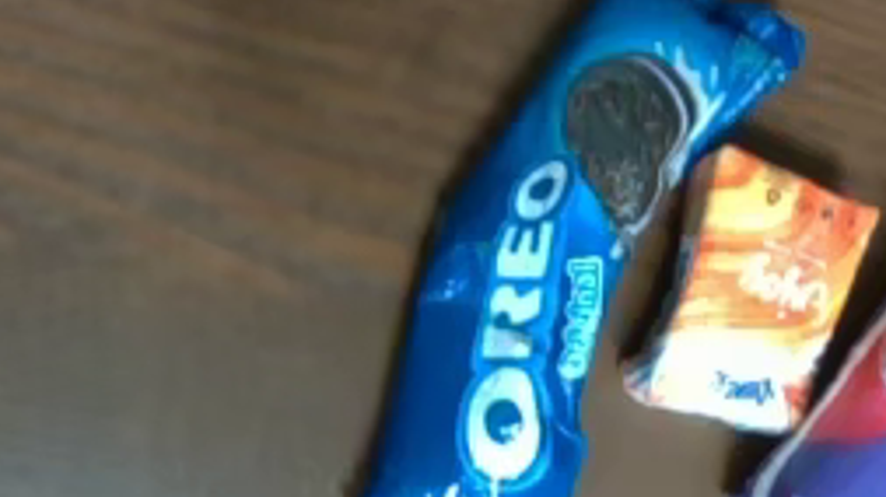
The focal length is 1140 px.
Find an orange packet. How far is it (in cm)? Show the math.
Location: (772, 243)
Edge pixels: (711, 414), (792, 175)
Size in the image = √((792 - 711)² + (414 - 175)²) = 252 px
Real size ≈ 7.0 cm
Distance from the camera = focal length × real size / size in the image = 1140 × 7.0 / 252 = 31.7 cm
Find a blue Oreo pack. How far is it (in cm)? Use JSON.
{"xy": [681, 54], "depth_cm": 30.7}
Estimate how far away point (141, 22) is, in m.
0.30
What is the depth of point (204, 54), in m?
0.30
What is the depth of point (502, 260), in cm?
29.8
